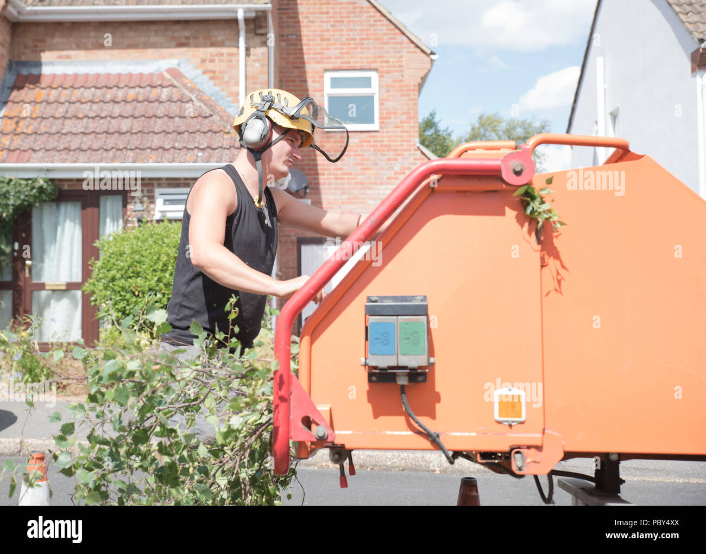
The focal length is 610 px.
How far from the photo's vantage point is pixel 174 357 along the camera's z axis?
6.87 feet

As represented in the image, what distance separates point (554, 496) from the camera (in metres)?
5.05

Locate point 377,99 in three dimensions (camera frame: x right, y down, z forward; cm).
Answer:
(53, -389, 1334)

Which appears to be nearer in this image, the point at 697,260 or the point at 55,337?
the point at 697,260

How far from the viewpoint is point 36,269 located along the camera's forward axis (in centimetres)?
1059

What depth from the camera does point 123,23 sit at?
1119 centimetres

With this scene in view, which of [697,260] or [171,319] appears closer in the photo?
[697,260]

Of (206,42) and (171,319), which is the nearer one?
(171,319)

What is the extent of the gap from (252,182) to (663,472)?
16.7 feet

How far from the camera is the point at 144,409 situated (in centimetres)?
208

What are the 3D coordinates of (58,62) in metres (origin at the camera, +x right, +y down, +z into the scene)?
(-5.38, -3.93, 11.16)

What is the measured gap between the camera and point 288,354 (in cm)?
206

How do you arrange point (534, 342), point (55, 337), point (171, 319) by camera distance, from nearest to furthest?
point (534, 342), point (171, 319), point (55, 337)

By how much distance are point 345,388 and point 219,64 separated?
34.0 ft

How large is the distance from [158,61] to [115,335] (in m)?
9.64

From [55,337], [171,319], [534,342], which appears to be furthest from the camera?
[55,337]

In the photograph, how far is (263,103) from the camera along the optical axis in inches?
105

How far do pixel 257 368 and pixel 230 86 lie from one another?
996 cm

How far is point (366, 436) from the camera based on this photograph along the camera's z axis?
204 centimetres

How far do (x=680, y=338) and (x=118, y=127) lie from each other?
10.0 metres

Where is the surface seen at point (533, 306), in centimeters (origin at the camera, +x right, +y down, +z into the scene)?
(60, 10, 202)

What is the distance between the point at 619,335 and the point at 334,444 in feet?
3.33
